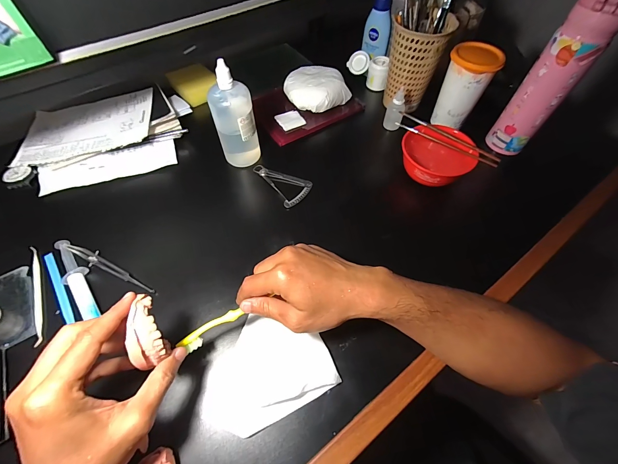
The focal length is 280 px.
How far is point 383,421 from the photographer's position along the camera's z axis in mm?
286

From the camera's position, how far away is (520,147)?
0.481 metres

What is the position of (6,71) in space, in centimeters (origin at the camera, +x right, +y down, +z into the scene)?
(-30.8, -16.3, 28.8)

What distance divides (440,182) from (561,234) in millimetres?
178

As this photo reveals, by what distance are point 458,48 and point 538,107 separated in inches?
5.99

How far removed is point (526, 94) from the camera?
427 millimetres

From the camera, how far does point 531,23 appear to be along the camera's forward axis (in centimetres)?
80.5

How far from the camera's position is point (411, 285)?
284 mm

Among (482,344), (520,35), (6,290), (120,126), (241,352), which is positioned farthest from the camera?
(520,35)

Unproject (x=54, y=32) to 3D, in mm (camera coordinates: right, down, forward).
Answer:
(-364, -284, 404)

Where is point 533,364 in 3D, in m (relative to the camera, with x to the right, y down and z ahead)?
(0.215, 0.127, 0.271)

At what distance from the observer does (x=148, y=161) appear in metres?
0.479

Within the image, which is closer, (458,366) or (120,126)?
(458,366)

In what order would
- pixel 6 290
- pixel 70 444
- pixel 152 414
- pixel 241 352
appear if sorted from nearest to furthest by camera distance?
pixel 70 444
pixel 152 414
pixel 241 352
pixel 6 290

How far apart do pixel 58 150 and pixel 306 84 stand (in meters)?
0.426

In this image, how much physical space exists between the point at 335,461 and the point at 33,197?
21.69 inches

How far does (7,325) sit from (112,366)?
199 millimetres

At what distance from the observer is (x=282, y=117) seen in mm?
531

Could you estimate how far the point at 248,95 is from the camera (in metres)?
0.405

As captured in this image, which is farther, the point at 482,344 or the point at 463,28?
the point at 463,28

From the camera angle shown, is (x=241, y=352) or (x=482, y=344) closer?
(x=482, y=344)

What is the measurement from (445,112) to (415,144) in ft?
0.281

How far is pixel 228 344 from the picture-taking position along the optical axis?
328 mm
